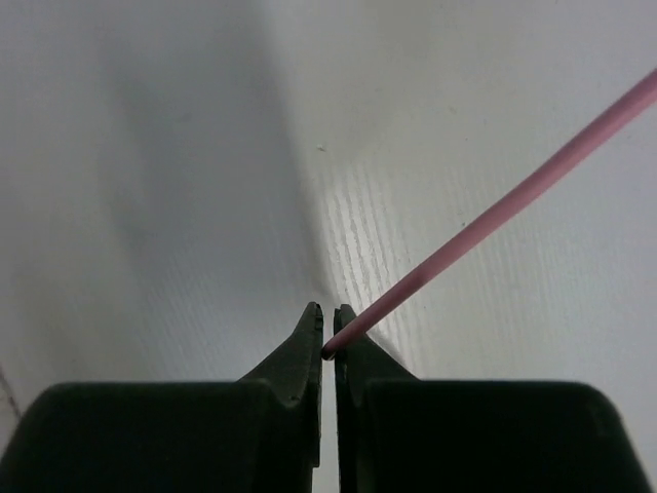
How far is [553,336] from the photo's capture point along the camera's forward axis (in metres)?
0.21

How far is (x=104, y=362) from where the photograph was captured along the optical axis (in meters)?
0.18

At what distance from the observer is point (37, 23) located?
152 mm

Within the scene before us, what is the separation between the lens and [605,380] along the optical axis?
216mm

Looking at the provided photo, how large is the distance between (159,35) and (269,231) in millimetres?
90

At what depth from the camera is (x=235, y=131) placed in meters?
0.17

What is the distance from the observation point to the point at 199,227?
17.5 cm

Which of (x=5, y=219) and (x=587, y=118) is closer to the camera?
(x=5, y=219)

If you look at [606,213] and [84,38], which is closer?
[84,38]

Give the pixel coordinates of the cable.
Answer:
[493, 211]

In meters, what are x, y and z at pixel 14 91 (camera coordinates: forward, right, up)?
(0.156, -0.126, 0.063)

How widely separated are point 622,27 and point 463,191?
0.10 m

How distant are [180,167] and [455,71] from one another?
0.12 m

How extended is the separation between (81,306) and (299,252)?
99 millimetres

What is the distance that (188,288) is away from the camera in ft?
0.59

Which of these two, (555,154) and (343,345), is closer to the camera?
(343,345)

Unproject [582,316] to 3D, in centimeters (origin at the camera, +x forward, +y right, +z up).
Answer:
(20.7, 12.8, -3.3)

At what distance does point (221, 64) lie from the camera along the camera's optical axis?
0.16 metres
